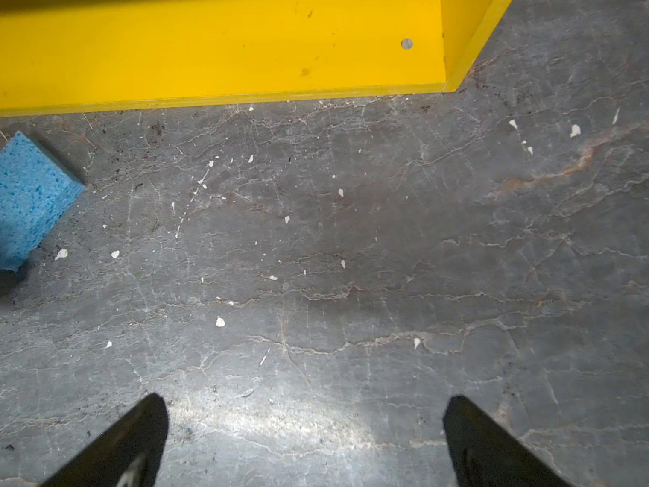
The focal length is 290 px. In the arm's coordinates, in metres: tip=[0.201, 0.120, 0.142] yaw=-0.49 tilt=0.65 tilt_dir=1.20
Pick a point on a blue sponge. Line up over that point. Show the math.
Blue sponge: pixel (24, 191)
Spot straight below the gripper: (327, 345)
Error right in the picture ≈ -0.265 m
Error up in the picture ≈ 0.119 m
Picture right, in the arm's axes = (cos(yaw), sin(yaw)) = (cos(-0.49), sin(-0.49)) = (0.882, -0.471)
Picture up, in the arm's axes = (-sin(yaw), cos(yaw)) = (0.471, 0.882)
Move = error right * picture right + error up * picture up = -0.265 * (0.882, -0.471) + 0.119 * (0.471, 0.882) = (-0.178, 0.230) m
Goal = tip + move = (0.201, 0.120) + (-0.178, 0.230) = (0.023, 0.350) m
Length of the move = sqrt((-0.178)^2 + 0.230^2) = 0.291 m
Lined up to begin with (within 0.02 m)? 0.291 >= 0.02, so no
